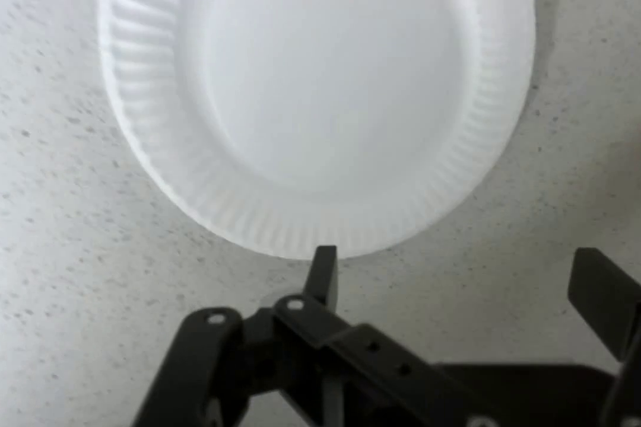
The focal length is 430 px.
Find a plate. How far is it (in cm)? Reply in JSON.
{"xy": [320, 118], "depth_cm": 25.1}
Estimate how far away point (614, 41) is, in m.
0.282
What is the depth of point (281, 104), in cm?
24.1
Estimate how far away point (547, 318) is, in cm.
40.9
